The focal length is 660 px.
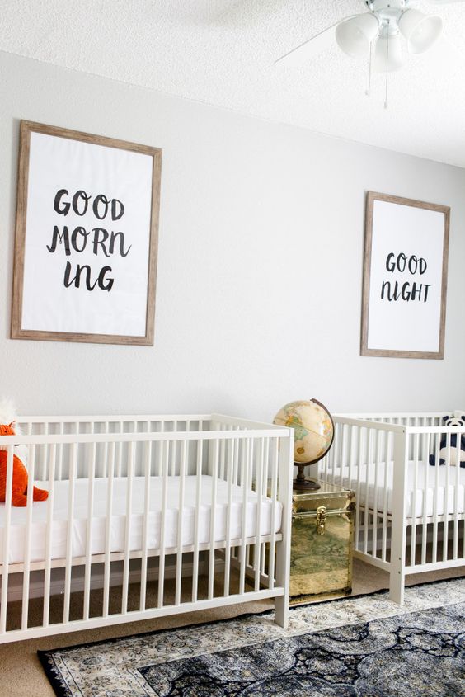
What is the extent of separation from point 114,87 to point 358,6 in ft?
3.74

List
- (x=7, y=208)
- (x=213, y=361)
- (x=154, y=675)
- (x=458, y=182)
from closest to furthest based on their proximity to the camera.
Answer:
(x=154, y=675)
(x=7, y=208)
(x=213, y=361)
(x=458, y=182)

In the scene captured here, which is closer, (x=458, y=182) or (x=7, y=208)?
(x=7, y=208)

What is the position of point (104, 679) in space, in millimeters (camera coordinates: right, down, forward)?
(-383, 988, 1976)

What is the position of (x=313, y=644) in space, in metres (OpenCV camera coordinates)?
(0.28, 1.01, 2.27)

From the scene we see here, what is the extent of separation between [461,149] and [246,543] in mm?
2446

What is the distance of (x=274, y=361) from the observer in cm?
329

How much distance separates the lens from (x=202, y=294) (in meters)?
3.09

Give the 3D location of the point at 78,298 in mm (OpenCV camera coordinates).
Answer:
(-646, -211, 2777)

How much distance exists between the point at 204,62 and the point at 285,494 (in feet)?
5.66

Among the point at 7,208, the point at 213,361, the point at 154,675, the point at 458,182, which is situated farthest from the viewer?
the point at 458,182

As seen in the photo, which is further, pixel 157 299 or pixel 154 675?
pixel 157 299

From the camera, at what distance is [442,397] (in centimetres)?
390

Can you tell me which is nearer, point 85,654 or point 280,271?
point 85,654

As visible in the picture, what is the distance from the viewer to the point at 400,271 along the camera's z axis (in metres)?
3.67

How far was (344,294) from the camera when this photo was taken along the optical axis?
11.5 ft

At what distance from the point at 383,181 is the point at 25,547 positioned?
2667mm

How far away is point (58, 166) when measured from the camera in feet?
8.91

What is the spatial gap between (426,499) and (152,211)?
1.73 m

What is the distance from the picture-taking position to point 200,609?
2.44 m

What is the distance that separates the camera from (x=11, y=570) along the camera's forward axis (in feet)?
6.52

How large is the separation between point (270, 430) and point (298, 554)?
0.61 meters

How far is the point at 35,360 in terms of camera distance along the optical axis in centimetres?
270
